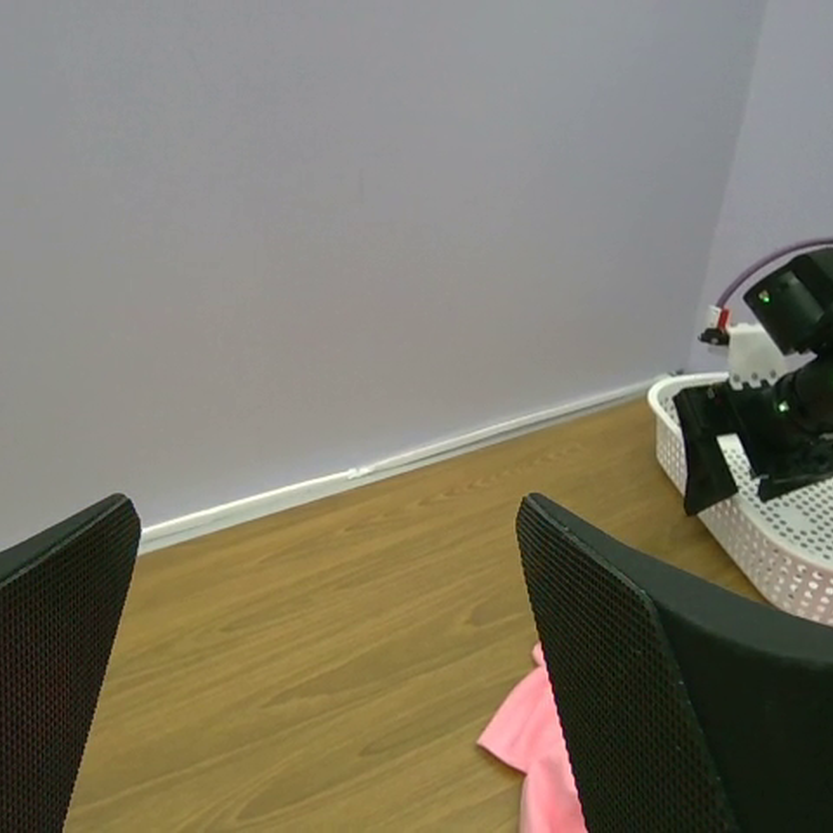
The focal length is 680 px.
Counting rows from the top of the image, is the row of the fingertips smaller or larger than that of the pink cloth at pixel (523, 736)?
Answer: smaller
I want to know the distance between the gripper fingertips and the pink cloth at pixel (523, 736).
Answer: 17.0 inches
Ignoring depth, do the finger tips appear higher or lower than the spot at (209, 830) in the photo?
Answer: higher
